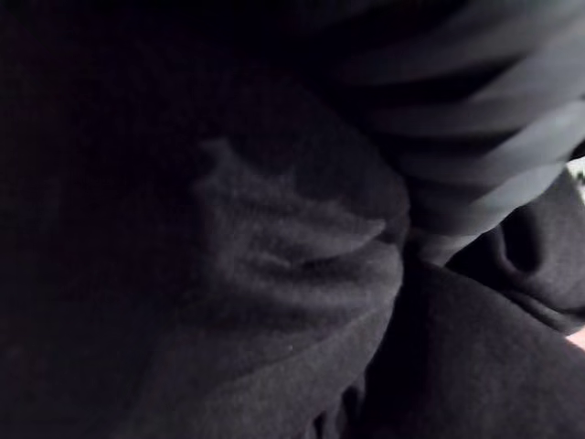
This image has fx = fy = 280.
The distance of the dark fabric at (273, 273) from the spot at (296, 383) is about 1.0 in.
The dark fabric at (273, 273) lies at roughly 2.4 in from the camera.
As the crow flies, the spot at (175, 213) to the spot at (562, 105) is 3.4 in.
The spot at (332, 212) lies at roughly 2.6 in from the camera.
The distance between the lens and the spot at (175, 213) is 2.2 in.
